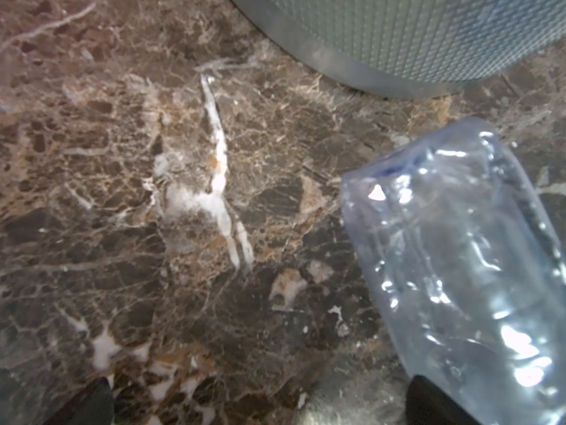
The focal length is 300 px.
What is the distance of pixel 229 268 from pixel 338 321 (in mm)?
49

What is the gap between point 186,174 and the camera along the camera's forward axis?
0.361 ft

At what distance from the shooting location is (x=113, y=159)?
0.334 ft

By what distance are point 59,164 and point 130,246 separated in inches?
1.36

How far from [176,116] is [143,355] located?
80 mm

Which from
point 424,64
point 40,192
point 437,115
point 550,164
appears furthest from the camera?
point 550,164

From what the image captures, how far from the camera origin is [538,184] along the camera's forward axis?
0.17 meters

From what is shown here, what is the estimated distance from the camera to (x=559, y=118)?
187 mm

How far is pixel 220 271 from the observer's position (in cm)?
11.0

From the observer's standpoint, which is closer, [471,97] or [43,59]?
[43,59]

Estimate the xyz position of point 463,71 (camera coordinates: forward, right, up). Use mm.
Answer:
(126, 70, 51)

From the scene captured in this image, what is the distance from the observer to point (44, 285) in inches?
3.54

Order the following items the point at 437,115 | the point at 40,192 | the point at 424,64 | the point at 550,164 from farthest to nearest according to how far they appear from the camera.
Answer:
the point at 550,164
the point at 437,115
the point at 424,64
the point at 40,192

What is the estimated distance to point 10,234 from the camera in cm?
8.8

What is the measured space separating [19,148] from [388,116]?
5.74 inches

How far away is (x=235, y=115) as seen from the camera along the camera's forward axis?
11.9 centimetres

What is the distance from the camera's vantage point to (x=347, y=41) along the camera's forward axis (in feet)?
0.37

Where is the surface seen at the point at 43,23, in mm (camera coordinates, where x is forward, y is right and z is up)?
(99, -83, 61)

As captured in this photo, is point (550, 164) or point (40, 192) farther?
point (550, 164)

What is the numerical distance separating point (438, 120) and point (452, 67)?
3.5cm

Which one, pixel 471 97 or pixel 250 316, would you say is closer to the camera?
pixel 250 316

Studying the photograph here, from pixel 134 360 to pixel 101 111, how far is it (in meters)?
0.08

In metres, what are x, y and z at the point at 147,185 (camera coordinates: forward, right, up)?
(0.105, -0.049, 0.009)
